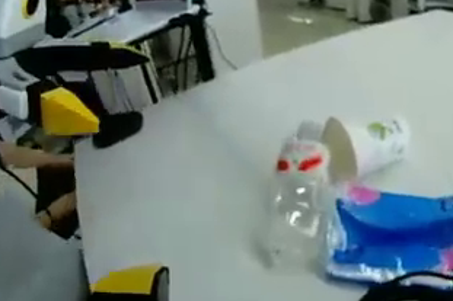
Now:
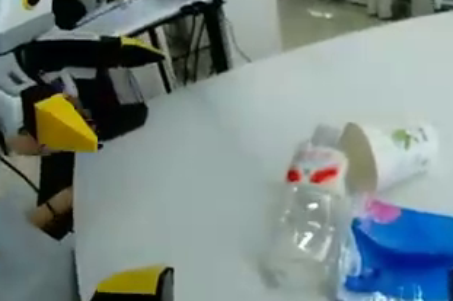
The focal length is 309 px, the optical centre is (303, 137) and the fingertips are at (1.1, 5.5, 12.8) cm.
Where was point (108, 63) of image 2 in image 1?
[99, 66]
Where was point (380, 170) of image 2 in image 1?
[359, 159]
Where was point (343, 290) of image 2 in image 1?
[331, 262]
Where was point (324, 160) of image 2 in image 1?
[309, 151]
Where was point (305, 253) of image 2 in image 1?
[298, 231]
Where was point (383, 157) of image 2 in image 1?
[361, 147]
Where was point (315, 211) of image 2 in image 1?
[303, 195]
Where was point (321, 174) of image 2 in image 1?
[307, 162]
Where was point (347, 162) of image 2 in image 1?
[329, 153]
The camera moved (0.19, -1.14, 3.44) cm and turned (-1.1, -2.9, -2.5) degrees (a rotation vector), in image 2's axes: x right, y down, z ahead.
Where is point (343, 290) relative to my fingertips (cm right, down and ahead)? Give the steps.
Match in image 1: (331, 262)
Lens distortion: too large to triangulate
Depth ~ 20.3 cm
Right of the camera ~ 2.9 cm
Down from the camera ~ 11.1 cm
Offset = (right, down, depth) - fingertips = (2.9, 11.1, 20.3) - (1.1, 5.5, 12.8) = (1.8, 5.6, 7.5) cm
Between the fingers? no
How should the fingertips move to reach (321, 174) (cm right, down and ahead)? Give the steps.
Match in image 1: (307, 162)
Lens distortion: small
Corrected for the turn = (307, 162) rotated by (1.1, 2.9, 2.5) degrees = (322, 157)
Parallax in y = 157 - 174 = -17 px
Pixels from centre = 157 - 137 = 20 px
Depth = (focal length * move down - pixels from centre * move ahead) / parallax = (309 * (-1.14) - 20 * 3.44) / (-17) = (-352.26 - 68.8) / (-17) = -421.06 / (-17) = 24.8 cm
Right of the camera = (x - centre x) * depth / focal length = (321 - 303) * 24.8 / 309 = 1.4 cm
Down from the camera = (y - centre y) * depth / focal length = (174 - 137) * 24.8 / 309 = 3.0 cm
Offset = (right, down, depth) - fingertips = (1.4, 3.0, 24.8) - (1.1, 5.5, 12.8) = (0.3, -2.5, 12.0) cm
Between the fingers? no
